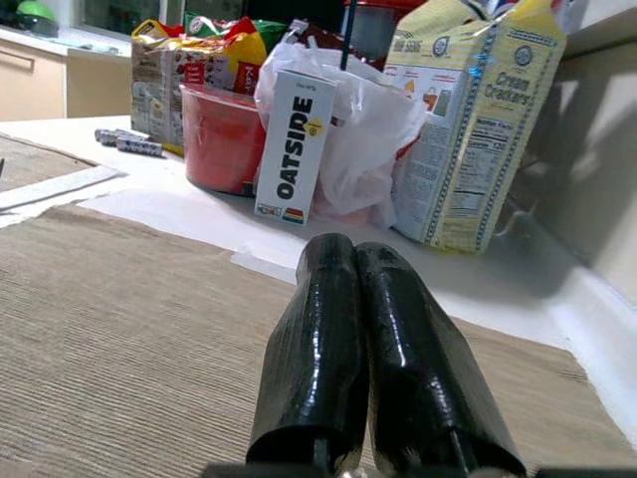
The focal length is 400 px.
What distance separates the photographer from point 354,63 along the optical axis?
360mm

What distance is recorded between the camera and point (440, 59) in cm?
31.2

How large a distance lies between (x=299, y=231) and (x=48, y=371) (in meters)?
0.200

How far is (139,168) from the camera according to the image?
380 millimetres

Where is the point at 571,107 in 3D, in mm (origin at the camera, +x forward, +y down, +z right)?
(385, -123, 246)

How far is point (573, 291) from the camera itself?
10.70 inches

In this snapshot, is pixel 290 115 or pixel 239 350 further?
pixel 290 115

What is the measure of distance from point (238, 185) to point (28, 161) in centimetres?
17.0

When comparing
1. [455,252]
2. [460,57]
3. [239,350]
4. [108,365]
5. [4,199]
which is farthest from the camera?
[455,252]

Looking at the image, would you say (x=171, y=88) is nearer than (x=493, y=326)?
No

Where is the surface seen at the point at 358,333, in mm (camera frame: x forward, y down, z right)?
(63, 16, 6)

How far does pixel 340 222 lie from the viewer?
349 millimetres

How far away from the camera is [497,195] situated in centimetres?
33.1

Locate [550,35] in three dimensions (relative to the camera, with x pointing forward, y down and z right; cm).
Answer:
(28.5, -14.2, 16.7)

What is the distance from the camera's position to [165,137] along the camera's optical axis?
0.458 m

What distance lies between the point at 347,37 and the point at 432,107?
91mm

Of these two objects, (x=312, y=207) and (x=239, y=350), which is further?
(x=312, y=207)

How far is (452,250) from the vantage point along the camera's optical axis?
340mm

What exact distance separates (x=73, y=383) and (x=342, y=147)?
0.227 m

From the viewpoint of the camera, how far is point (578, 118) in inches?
14.26

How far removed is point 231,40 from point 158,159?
14.8 centimetres

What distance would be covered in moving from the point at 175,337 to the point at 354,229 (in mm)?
202

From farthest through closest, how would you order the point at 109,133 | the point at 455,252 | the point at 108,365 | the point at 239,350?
the point at 109,133
the point at 455,252
the point at 239,350
the point at 108,365
